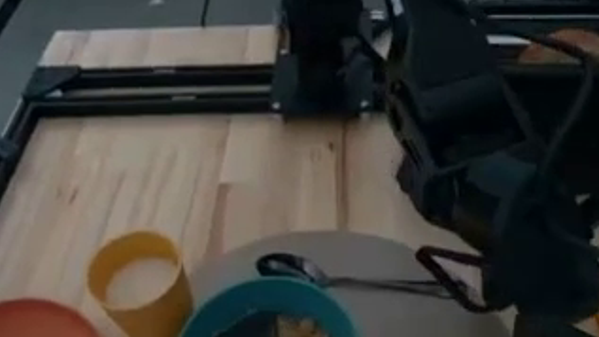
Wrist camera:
Q: Compute the depth of the point at (462,158) in camera coordinates.
A: It's 39.4 cm away.
Q: Looking at this photo, what's the depth of the point at (210,84)?
A: 82.8 cm or so.
Q: How far do you reckon the point at (210,84) is from the point at (409,125)?
A: About 45.9 cm, straight-line.
Q: What is the depth value of the point at (161,267)?
A: 54.1 cm, roughly.
